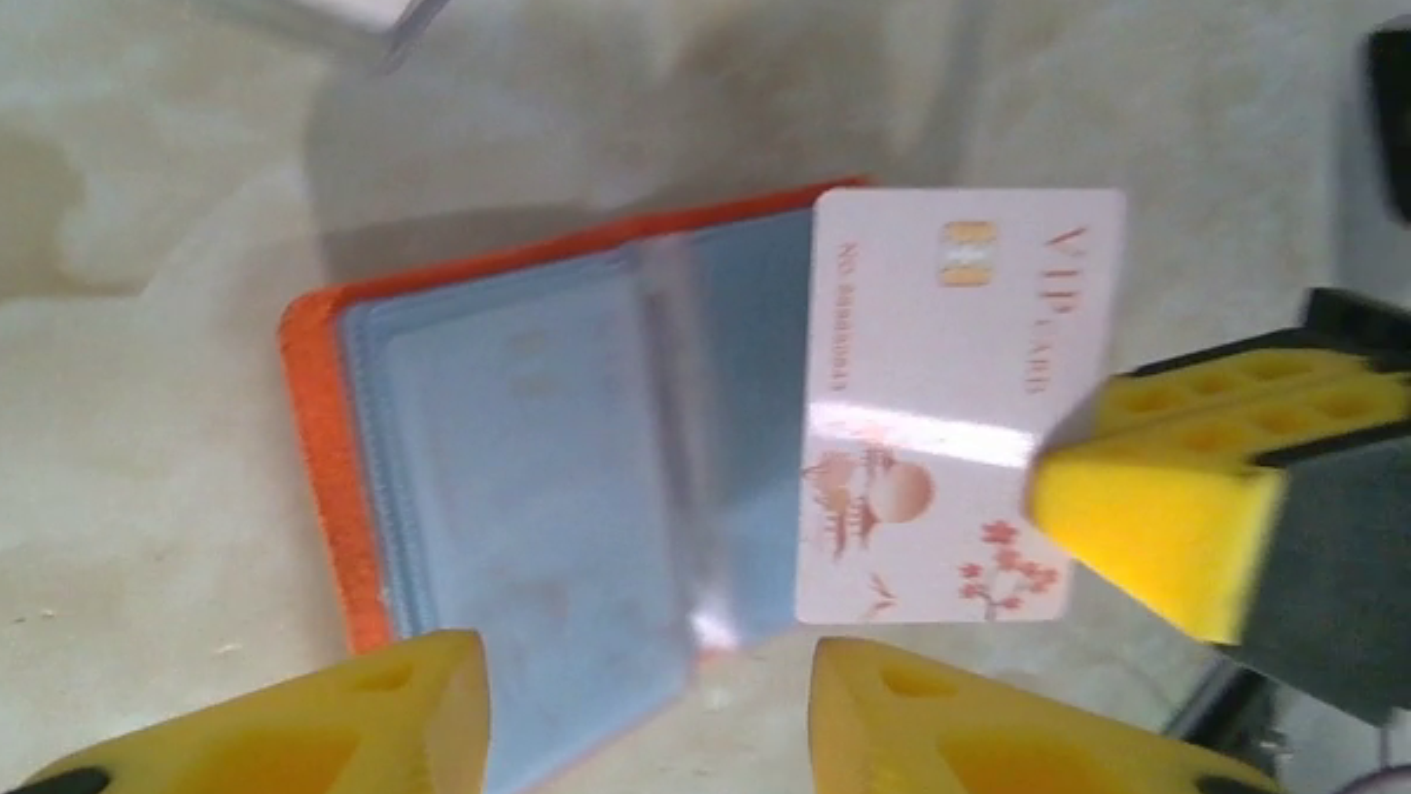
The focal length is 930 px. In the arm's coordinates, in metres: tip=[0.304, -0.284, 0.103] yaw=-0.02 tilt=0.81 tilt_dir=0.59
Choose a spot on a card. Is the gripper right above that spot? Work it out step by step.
Card: at (957, 300)
Going straight down, the gripper lands at: (344, 541)
Gap right in the image ≈ 0.087 m
Gap up in the image ≈ 0.041 m
Image right, in the arm's axes = (cos(yaw), sin(yaw)) = (cos(-0.02), sin(-0.02)) = (1.000, -0.020)
Image up, in the arm's axes = (-sin(yaw), cos(yaw)) = (0.020, 1.000)
Move = gap right * image right + gap up * image up = 0.087 * (1.000, -0.020) + 0.041 * (0.020, 1.000) = (0.088, 0.039) m
Target = tip + move = (0.304, -0.284) + (0.088, 0.039) = (0.392, -0.245) m
Distance to move = sqrt(0.088^2 + 0.039^2) = 0.096 m
Lined up (within 0.02 m)? 0.096 >= 0.02, so no
